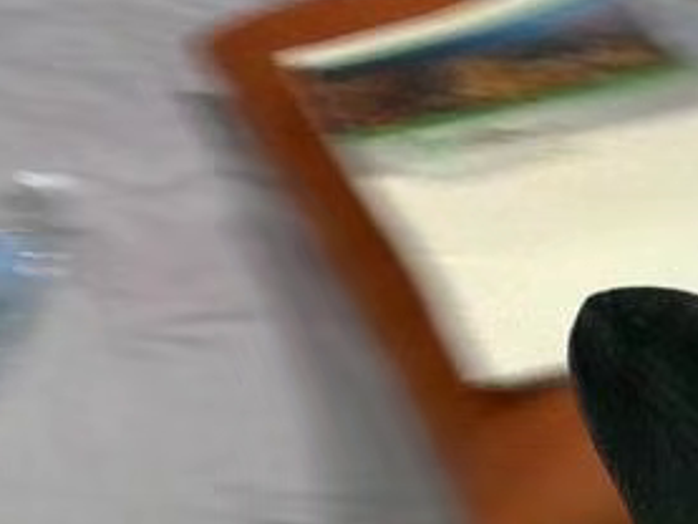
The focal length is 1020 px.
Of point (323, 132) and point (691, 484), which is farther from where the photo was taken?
point (323, 132)

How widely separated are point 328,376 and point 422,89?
0.535ft

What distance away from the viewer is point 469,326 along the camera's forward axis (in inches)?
16.52

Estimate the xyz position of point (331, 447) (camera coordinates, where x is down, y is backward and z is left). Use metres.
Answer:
(0.090, -0.501, 0.010)

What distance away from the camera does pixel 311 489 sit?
0.49 meters

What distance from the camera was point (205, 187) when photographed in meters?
0.66

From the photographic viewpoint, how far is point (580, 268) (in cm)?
45.0

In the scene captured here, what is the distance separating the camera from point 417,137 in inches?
20.84

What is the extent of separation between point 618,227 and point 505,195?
0.170 ft

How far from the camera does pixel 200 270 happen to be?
58.9cm

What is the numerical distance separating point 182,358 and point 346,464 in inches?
4.08

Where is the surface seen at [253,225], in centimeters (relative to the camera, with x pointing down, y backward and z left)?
(-2.2, -62.5, 5.9)

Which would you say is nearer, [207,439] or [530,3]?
[207,439]

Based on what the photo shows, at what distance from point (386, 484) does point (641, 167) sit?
0.19 metres

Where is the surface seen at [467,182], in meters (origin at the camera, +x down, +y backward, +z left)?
(-0.037, -0.497, -0.054)

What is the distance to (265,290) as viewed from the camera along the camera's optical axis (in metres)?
0.58

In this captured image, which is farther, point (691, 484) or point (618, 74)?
point (618, 74)

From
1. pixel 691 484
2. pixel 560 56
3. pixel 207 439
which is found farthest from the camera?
pixel 560 56

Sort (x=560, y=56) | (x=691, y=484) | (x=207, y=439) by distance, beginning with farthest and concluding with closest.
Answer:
1. (x=560, y=56)
2. (x=207, y=439)
3. (x=691, y=484)

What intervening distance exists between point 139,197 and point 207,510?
0.24 m

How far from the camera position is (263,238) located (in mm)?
616

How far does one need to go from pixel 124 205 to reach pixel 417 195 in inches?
8.83

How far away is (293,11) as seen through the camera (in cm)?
71.0
